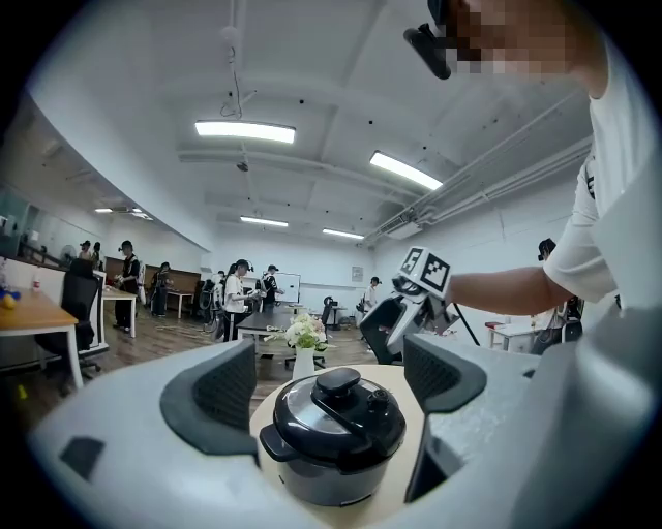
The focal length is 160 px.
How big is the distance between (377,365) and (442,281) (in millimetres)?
884

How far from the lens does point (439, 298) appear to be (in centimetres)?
22.8

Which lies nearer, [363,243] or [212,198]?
[212,198]

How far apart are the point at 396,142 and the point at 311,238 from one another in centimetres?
401.3

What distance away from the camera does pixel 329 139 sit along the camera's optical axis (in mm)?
2239

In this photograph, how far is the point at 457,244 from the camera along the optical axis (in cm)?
291.3

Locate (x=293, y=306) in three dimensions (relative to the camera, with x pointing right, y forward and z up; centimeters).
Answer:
(-119.2, 456.2, -132.2)

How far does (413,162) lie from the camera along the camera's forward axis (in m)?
2.58

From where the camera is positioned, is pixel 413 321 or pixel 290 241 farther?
pixel 290 241

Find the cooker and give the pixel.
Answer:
(333, 433)

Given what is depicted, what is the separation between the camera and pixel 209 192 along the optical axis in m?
3.43

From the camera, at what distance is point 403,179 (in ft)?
9.90

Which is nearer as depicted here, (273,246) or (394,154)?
(394,154)

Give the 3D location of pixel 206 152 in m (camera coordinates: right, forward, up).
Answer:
(-2.451, 2.151, 2.154)

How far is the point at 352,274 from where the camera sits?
19.064 feet

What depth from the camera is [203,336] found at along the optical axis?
266.0cm

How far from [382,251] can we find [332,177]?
3.69 metres

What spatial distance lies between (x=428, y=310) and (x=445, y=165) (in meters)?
3.67
